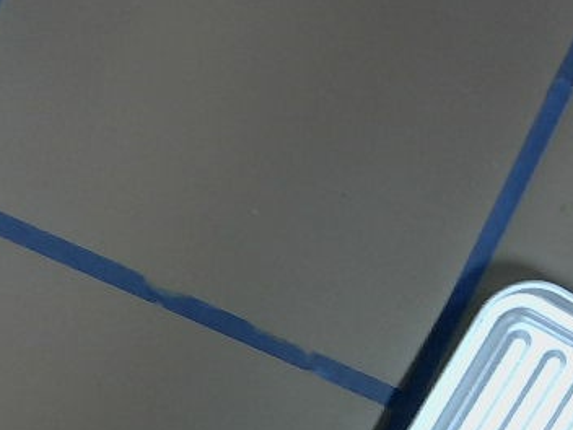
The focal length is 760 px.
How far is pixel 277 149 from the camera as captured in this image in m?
0.33

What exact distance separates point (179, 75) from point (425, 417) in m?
0.19

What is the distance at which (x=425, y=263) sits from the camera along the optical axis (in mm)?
340

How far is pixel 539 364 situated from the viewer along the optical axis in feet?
1.14

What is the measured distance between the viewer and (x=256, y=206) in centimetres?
33.3

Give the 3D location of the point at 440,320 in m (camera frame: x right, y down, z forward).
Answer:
(0.070, 0.048, 0.344)

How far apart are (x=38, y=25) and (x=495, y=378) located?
253 mm

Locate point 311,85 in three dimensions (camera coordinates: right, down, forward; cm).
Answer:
(1.1, -5.6, 32.8)

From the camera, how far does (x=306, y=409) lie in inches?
13.56

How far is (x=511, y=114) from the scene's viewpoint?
335 millimetres

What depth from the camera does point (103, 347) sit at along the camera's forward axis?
336 millimetres

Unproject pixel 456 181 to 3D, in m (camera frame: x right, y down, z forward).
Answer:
(0.076, -0.015, 0.337)

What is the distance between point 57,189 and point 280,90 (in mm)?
104

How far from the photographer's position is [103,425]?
1.115 feet

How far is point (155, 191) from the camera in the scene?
32.9 cm

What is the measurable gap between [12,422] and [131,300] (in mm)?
76

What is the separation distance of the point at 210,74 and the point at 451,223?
0.410 ft

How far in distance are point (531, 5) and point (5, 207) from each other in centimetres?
24.3
